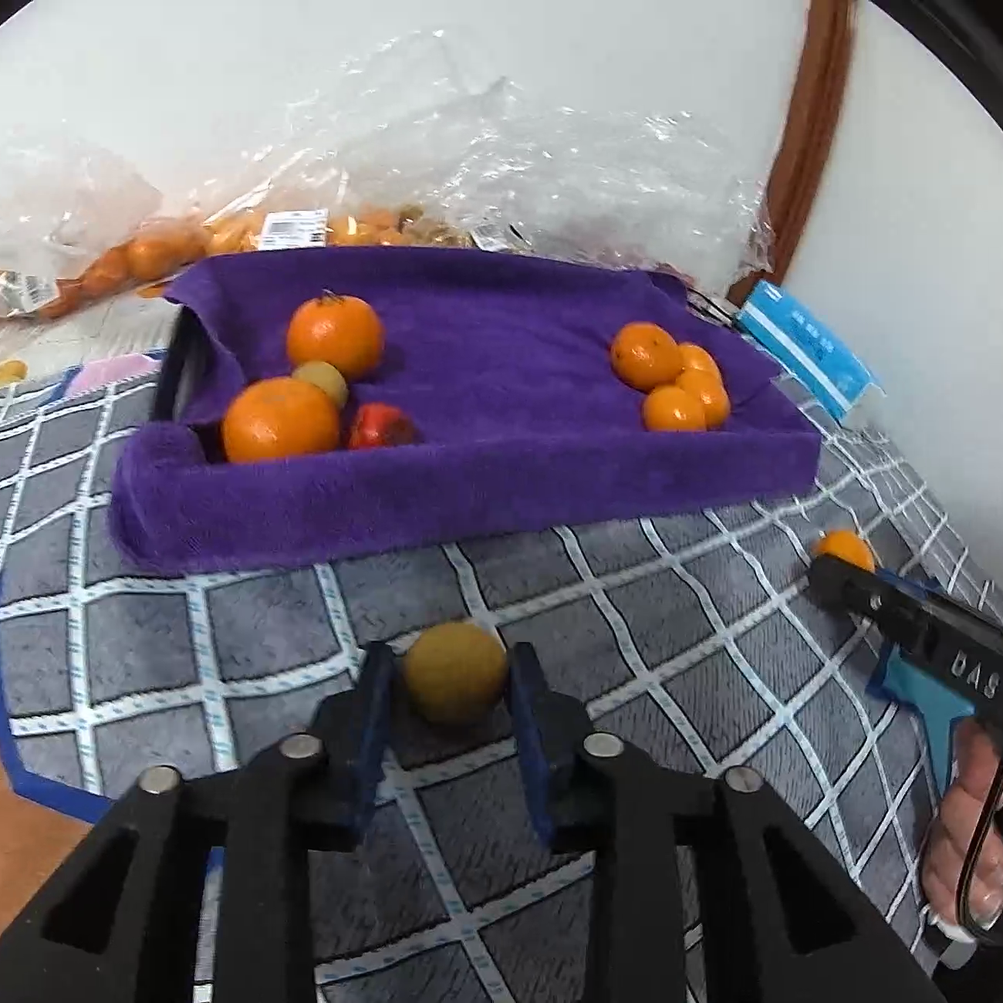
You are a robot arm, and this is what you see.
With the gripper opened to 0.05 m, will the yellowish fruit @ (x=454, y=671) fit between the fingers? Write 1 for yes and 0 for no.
1
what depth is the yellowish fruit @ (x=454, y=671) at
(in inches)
The camera is 4.2 in from the yellowish fruit @ (x=454, y=671).
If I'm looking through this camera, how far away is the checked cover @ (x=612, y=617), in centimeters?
The camera is 15.0 cm from the checked cover @ (x=612, y=617).
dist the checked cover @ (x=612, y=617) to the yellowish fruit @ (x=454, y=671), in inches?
Straight line: 2.7 in.
